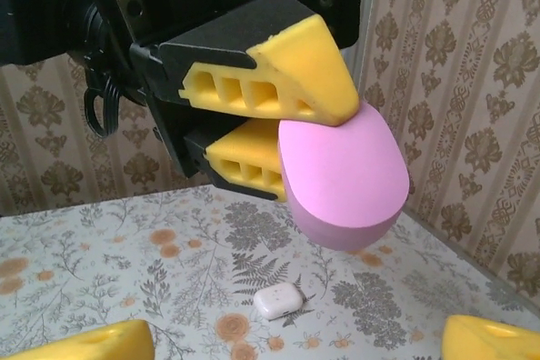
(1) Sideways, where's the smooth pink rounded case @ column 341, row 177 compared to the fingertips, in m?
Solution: 0.014 m right.
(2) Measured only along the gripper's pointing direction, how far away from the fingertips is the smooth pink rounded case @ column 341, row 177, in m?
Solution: About 0.036 m.
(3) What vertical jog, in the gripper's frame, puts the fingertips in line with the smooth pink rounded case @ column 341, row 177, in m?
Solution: 0.030 m up.
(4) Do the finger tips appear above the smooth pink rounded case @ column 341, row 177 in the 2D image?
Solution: No.
